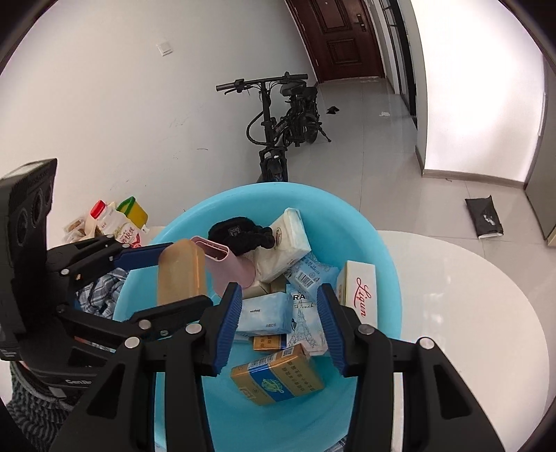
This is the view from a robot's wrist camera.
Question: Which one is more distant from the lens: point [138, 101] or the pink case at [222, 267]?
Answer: point [138, 101]

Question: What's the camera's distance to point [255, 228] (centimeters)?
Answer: 24.6

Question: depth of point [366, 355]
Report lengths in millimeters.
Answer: 63

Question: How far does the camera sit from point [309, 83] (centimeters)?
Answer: 274.2

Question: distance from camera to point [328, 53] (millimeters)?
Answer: 2538

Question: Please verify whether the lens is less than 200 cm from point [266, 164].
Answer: Yes

